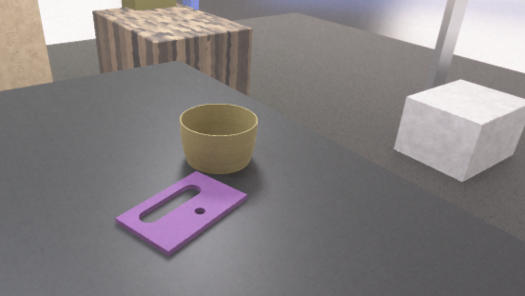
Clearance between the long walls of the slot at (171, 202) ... 3.1 cm
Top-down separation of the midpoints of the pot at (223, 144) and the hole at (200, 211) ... 17.4 cm
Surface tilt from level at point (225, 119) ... 86 degrees
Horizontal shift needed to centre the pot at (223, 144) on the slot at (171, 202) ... 16.6 cm
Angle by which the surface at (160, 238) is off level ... 1 degree
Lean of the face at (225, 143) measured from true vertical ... 1 degree
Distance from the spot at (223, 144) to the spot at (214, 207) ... 11.1 cm
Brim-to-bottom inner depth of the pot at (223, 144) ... 7.4 cm
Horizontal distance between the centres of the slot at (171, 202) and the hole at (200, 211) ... 4.7 cm
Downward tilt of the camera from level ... 28 degrees
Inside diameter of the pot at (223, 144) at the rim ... 12.9 cm
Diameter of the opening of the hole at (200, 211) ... 1.6 cm
